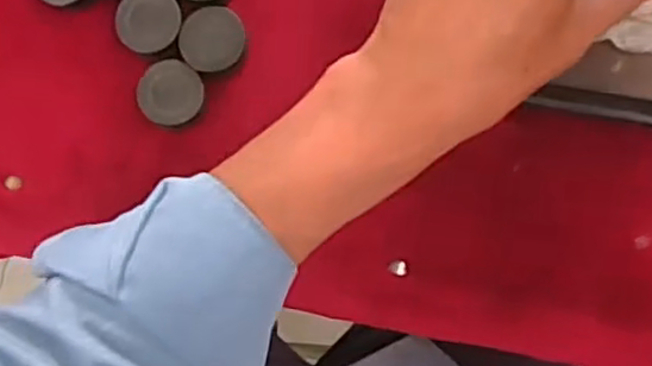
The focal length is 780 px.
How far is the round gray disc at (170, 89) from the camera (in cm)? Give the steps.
Endpoints: (135, 93), (205, 93)
Actual size ≈ 3.5 cm
Apparent size = 205 - 135 = 70 px
Distance = focal length × actual size / apparent size = 780 × 3.5 / 70 = 39.0 cm
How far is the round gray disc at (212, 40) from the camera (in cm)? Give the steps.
Endpoints: (177, 40), (246, 40)
Actual size ≈ 3.5 cm
Apparent size = 246 - 177 = 69 px
Distance = focal length × actual size / apparent size = 780 × 3.5 / 69 = 39.6 cm
